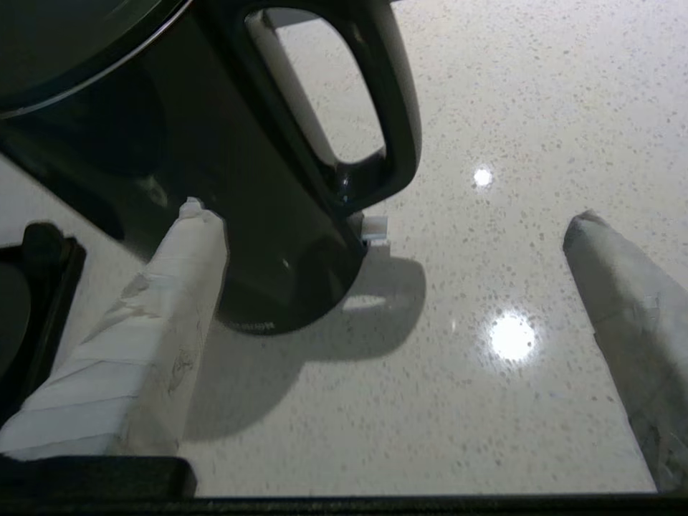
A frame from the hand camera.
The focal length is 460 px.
Range to the surface at (x=418, y=201) (centimeters)?
Answer:
36.3
What is the Euclidean distance between the surface at (x=303, y=259) and the surface at (x=173, y=276) (centimeters)?
Answer:
18.7
Please tell me the depth of the surface at (x=303, y=259) as seen from the camera. Measure in centimeters.
Answer:
28.1
Give me the direct distance from the surface at (x=418, y=201) to the surface at (x=294, y=131). Measure in centimeters.
Answer:
16.2
From where this photo was taken, how far away is the surface at (x=276, y=136) (centimeters)?
Answer:
21.6
